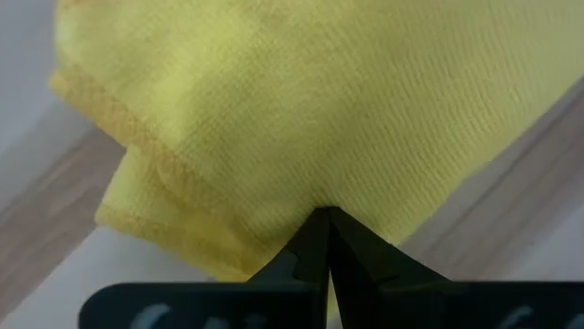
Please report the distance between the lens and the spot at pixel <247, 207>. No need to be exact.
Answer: 10 centimeters from the camera.
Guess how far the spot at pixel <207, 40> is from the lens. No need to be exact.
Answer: Around 10 centimeters.
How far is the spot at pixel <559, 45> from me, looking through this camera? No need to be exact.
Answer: Roughly 11 centimeters.
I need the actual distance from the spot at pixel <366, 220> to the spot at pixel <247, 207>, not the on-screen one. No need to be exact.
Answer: That's roughly 4 centimeters.
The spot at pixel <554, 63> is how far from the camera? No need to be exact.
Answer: Roughly 11 centimeters from the viewpoint.
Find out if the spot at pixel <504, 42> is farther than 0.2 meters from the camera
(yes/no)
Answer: no
